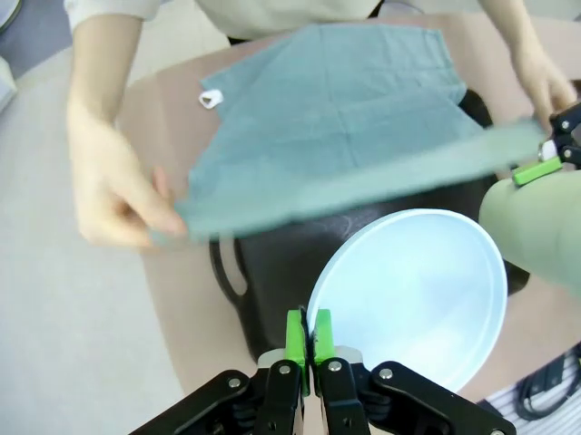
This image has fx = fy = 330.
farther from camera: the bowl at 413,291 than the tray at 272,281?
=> No
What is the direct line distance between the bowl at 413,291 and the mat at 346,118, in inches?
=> 11.9 inches
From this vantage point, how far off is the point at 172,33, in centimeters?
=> 122.1 centimeters
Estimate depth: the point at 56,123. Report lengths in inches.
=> 46.5 inches
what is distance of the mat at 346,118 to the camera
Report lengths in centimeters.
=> 40.9 centimeters
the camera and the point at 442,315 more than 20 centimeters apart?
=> No
